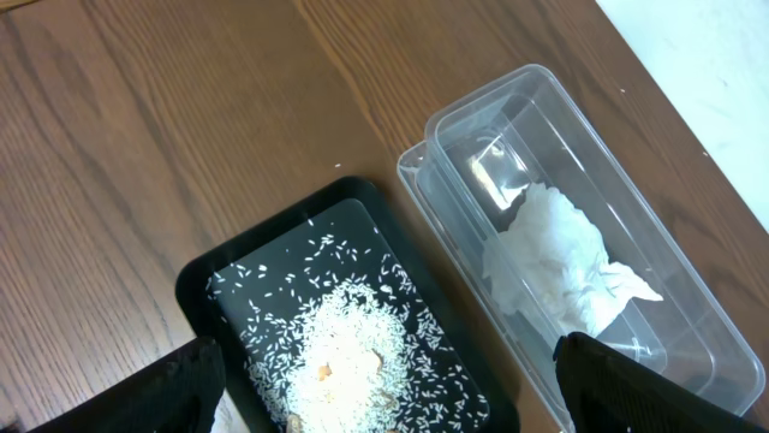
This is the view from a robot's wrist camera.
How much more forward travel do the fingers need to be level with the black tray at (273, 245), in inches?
~9.8 in
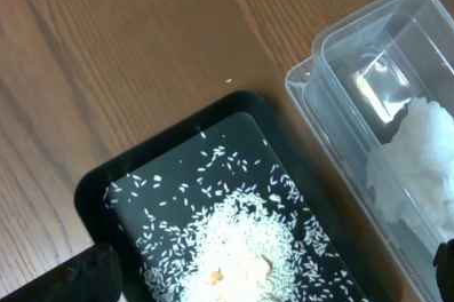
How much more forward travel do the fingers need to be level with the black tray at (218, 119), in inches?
~10.8 in
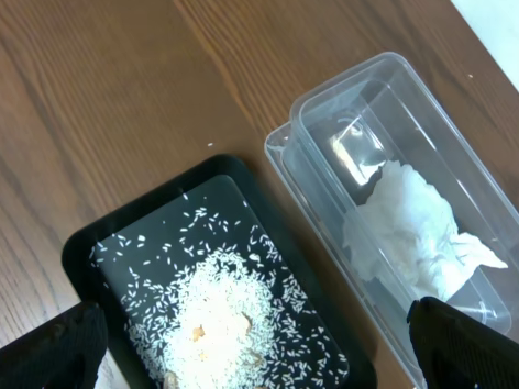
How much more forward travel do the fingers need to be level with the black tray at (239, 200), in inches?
~10.8 in
